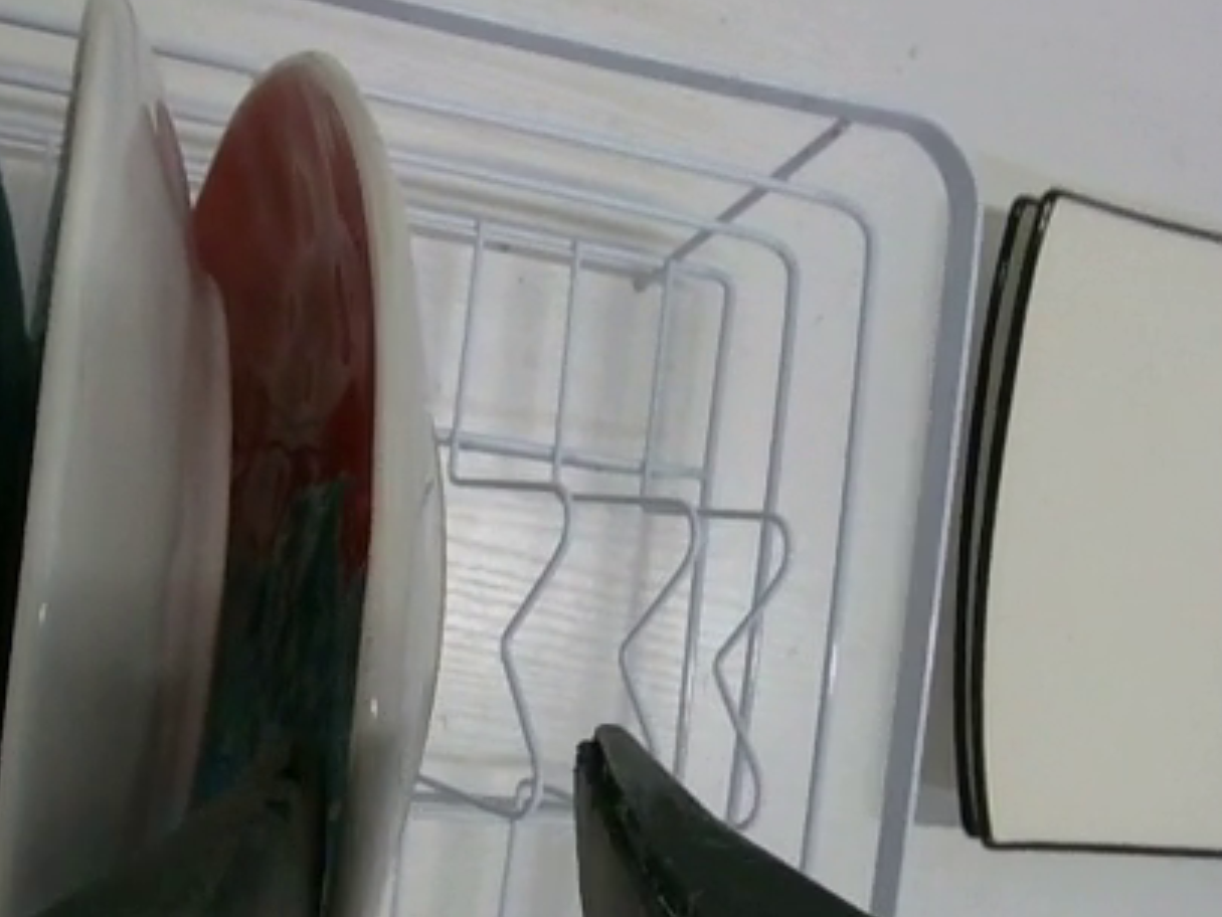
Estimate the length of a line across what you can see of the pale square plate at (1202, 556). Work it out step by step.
Real size ≈ 22.4 cm
Opposite edges: (1184, 227), (1184, 852)
Size in pixels = 852 − 227 = 625 px
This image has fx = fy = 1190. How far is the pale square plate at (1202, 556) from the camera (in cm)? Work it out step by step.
Depth = focal length × real size / size in pixels = 1190 × 22.4 / 625 = 42.6 cm
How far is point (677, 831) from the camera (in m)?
0.105
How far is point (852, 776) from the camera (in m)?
0.398
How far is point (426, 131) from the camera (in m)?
0.354
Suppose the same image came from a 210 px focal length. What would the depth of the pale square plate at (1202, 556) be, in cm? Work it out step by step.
Depth = focal length × real size / size in pixels = 210 × 22.4 / 625 = 7.5 cm
